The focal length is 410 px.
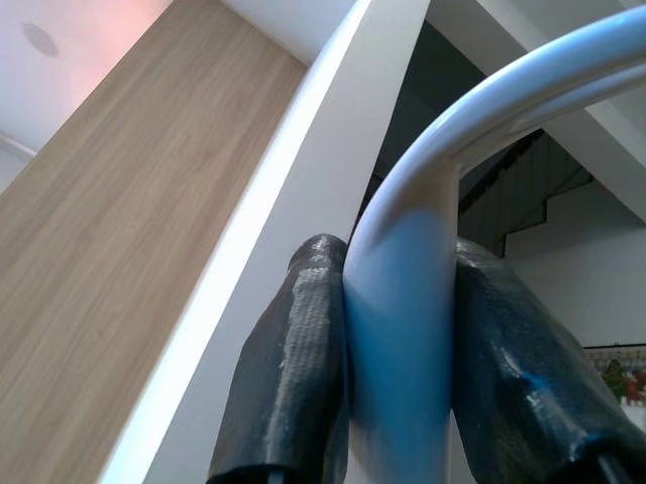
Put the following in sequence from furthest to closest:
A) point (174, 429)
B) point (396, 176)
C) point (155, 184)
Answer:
point (155, 184)
point (174, 429)
point (396, 176)

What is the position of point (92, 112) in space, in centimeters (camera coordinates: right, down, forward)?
(-47.0, -24.7, 82.6)

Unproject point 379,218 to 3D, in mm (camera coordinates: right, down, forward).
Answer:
(9, -3, 67)

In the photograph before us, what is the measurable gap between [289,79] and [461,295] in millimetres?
1011

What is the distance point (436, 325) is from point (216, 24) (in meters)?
1.06

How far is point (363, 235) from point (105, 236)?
0.83m

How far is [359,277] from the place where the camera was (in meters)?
0.07

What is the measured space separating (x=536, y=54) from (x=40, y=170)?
0.93 m

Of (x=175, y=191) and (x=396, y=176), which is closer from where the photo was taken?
(x=396, y=176)

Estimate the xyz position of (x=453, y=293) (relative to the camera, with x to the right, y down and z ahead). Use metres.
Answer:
(0.023, 0.010, 0.070)

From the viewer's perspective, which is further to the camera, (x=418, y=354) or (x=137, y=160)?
(x=137, y=160)

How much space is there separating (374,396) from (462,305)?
23mm

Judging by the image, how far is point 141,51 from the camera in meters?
0.88

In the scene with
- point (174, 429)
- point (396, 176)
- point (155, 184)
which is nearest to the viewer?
point (396, 176)

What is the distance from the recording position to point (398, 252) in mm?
67

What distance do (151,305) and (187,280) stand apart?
79 millimetres

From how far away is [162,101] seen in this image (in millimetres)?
870

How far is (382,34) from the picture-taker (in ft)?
2.78

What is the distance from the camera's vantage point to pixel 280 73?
99.0 centimetres

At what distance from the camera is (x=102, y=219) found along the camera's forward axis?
791 millimetres

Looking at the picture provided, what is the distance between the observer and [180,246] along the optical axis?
0.82 meters

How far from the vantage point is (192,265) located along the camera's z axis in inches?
32.27
